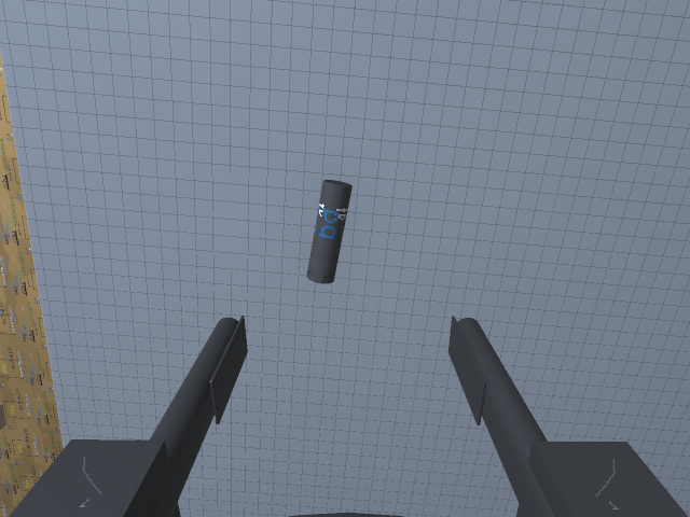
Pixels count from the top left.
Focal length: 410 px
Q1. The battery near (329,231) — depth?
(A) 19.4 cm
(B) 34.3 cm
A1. (A)

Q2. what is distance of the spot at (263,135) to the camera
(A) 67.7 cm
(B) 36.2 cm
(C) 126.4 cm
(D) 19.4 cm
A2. (D)

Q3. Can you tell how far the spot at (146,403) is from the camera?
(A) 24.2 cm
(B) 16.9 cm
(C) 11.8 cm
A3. (A)

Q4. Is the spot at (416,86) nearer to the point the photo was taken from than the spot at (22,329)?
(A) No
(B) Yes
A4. (B)

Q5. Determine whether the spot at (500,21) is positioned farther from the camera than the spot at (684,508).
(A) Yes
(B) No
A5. (B)

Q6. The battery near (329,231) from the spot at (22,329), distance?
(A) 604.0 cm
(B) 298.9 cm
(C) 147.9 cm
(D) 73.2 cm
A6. (C)

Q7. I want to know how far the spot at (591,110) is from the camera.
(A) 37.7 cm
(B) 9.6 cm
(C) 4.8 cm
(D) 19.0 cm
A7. (D)

